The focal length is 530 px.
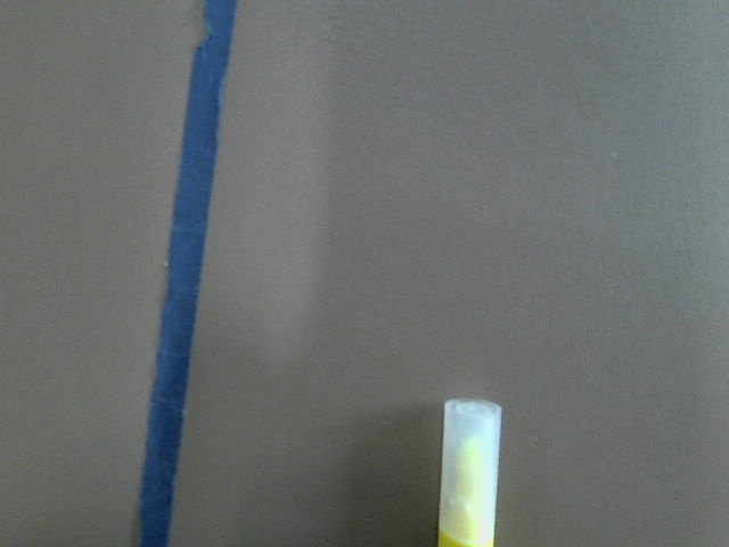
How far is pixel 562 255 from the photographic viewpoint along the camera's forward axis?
153 mm

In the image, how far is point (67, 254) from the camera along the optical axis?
0.15 meters

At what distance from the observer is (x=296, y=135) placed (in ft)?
0.49

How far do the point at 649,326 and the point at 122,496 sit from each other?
0.538ft

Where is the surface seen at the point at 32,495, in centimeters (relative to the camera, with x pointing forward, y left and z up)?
(15.7, 10.0, -6.7)

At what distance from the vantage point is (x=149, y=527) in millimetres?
157

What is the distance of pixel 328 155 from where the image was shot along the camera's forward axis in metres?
0.15

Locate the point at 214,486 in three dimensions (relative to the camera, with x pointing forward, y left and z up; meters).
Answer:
(0.157, 0.045, -0.064)

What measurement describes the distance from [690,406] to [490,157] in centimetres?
9.5

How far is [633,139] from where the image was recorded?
5.95 inches

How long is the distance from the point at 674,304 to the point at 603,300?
21 millimetres

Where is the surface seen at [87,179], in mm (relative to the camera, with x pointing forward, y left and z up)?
(151, 80, 26)

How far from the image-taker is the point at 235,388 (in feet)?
0.51

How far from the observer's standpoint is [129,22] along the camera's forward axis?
0.15m

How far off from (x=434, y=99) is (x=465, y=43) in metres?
0.02

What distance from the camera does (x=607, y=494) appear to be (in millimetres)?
157

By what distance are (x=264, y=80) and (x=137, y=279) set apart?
0.224 ft

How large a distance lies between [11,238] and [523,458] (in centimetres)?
16.3
